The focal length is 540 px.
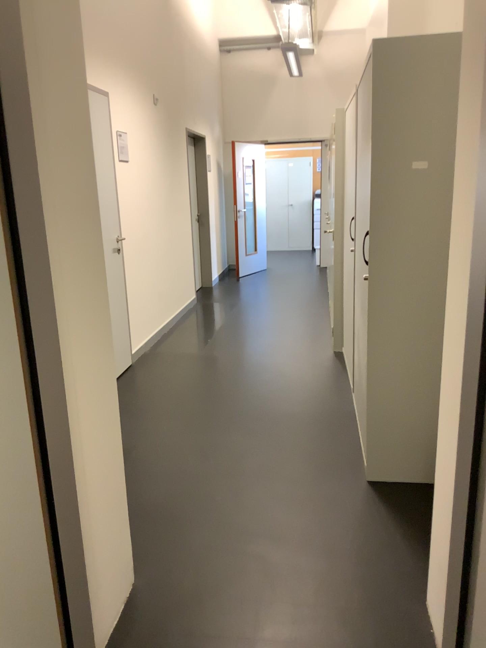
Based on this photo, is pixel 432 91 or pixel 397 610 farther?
pixel 432 91

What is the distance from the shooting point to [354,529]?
84.6 inches

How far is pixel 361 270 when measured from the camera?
2.38 m

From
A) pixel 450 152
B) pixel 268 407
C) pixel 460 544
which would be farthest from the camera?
pixel 268 407

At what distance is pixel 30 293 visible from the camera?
1127 mm

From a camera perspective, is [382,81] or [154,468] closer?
[382,81]

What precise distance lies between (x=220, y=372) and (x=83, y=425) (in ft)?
8.30

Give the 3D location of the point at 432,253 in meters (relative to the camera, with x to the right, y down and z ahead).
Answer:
(0.78, -0.26, 2.20)

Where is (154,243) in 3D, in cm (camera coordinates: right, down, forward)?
(-79, -66, 482)

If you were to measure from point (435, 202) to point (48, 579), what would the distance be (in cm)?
187

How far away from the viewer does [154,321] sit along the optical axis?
15.9 ft

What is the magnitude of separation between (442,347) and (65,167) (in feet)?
3.55

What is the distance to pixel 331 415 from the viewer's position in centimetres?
322

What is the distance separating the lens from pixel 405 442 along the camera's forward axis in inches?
97.0

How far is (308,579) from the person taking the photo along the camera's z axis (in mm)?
1872

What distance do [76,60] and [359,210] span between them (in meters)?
1.34

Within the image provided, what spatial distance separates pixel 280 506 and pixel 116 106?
3175mm

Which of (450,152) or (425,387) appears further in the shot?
(425,387)

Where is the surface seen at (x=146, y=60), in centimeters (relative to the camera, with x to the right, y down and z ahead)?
(-84, -227, 476)

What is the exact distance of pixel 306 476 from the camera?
2.56 metres

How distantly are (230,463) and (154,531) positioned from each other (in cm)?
62

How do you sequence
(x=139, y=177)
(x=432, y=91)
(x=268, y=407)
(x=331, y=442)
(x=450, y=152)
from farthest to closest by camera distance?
(x=139, y=177)
(x=268, y=407)
(x=331, y=442)
(x=432, y=91)
(x=450, y=152)

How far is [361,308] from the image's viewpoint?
7.95ft
